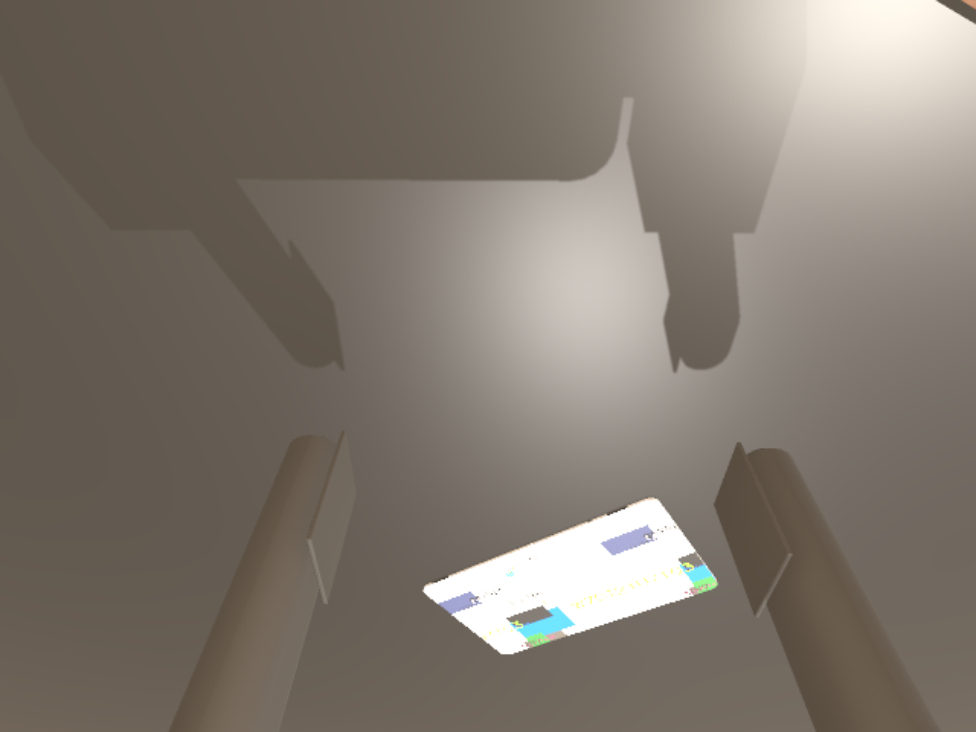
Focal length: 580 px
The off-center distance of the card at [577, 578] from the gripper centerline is 1.8 centimeters right.
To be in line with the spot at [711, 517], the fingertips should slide 5.6 centimeters right.
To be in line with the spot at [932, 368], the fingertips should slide 9.7 centimeters right.
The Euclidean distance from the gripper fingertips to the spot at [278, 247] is 7.2 centimeters.
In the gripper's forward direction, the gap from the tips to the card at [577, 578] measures 2.7 centimeters.
